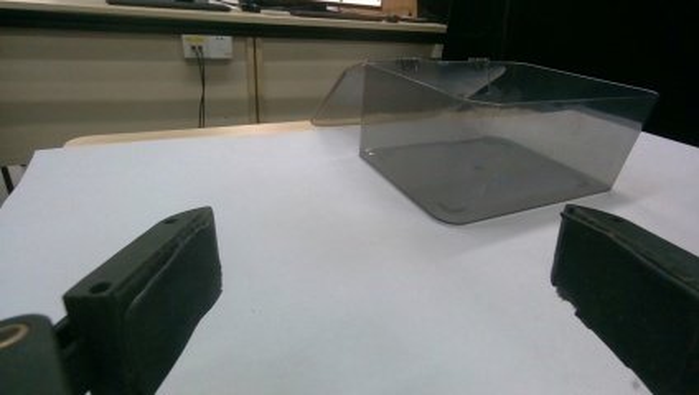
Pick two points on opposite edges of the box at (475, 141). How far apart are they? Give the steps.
Real span ~ 25.5 cm
Endpoints: (361, 141), (633, 141)
Span in the image = 633 - 361 = 272 px
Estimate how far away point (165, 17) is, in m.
1.17
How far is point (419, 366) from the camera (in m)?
0.17
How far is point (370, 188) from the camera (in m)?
0.33
